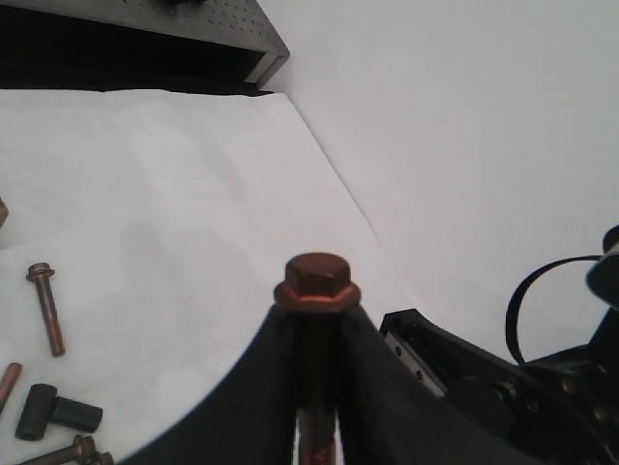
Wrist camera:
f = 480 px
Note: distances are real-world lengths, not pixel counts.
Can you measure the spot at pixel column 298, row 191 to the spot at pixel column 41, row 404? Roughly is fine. 43 cm
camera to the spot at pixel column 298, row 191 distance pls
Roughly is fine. 69 cm
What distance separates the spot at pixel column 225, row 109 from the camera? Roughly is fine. 67 cm
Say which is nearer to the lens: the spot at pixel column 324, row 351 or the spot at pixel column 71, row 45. the spot at pixel column 324, row 351
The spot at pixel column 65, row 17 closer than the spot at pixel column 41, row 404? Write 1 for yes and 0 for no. 0
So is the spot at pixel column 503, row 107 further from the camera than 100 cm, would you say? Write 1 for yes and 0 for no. 0
